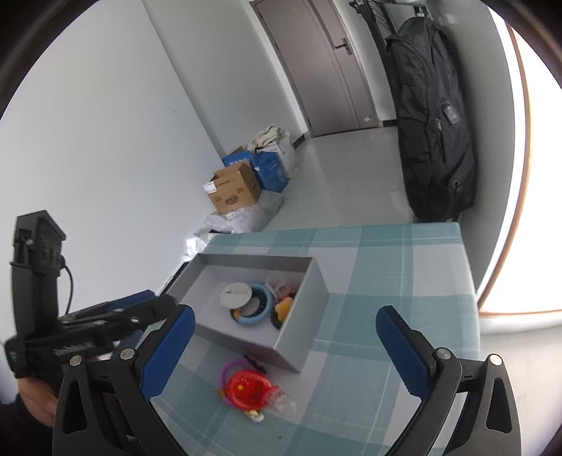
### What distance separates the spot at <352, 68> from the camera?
160.6 cm.

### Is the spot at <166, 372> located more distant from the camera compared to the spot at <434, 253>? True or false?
False.

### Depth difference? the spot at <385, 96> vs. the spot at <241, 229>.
56.6 cm.

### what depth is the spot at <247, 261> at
25.3 cm.

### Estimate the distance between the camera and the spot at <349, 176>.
133.1 cm.

